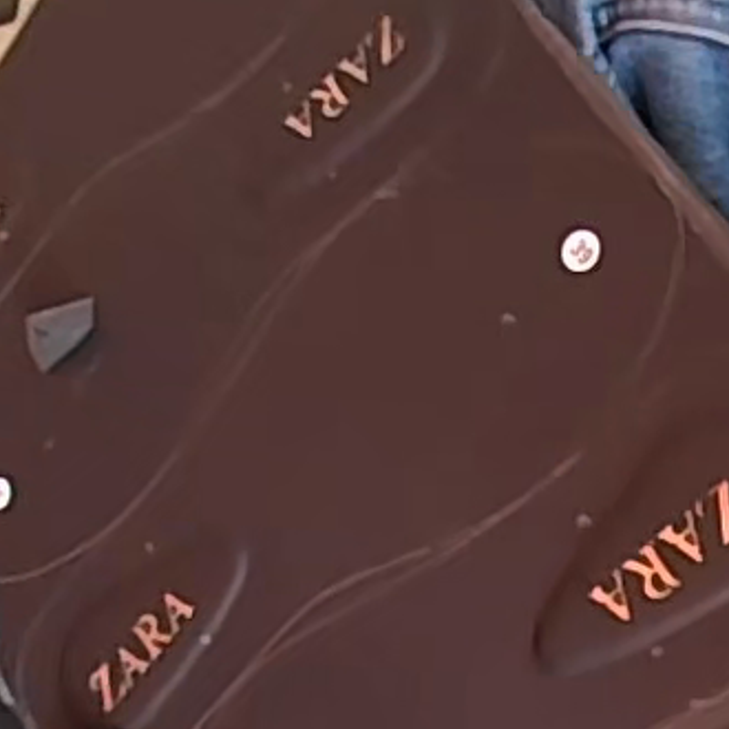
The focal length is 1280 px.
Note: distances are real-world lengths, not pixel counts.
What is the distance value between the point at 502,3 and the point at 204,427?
149mm

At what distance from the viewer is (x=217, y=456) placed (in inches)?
15.28

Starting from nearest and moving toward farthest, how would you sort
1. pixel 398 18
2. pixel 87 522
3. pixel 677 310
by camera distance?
pixel 677 310 → pixel 398 18 → pixel 87 522

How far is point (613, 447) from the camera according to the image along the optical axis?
1.015 feet

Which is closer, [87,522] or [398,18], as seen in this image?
[398,18]

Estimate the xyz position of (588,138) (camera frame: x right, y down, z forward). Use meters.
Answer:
(0.057, -0.057, 0.326)

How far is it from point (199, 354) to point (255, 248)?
0.119 feet

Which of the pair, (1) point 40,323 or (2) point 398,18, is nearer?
(2) point 398,18

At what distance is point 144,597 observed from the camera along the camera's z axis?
15.49 inches

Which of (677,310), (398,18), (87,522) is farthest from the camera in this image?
(87,522)

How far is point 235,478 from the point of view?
0.38 m

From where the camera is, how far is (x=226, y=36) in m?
0.42

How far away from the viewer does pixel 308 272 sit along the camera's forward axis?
1.249 feet

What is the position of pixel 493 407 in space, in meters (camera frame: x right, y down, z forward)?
(0.034, 0.011, 0.334)

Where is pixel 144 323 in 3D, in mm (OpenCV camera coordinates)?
(-68, -12, 413)

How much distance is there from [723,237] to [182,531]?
0.603ft

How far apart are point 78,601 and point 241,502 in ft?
0.22

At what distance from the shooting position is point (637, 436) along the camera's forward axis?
306 mm

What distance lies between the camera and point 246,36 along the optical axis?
16.35 inches

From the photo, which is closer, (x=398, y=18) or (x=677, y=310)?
(x=677, y=310)

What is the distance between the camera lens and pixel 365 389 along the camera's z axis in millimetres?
359

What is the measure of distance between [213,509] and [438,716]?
0.320 ft

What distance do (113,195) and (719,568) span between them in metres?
0.24
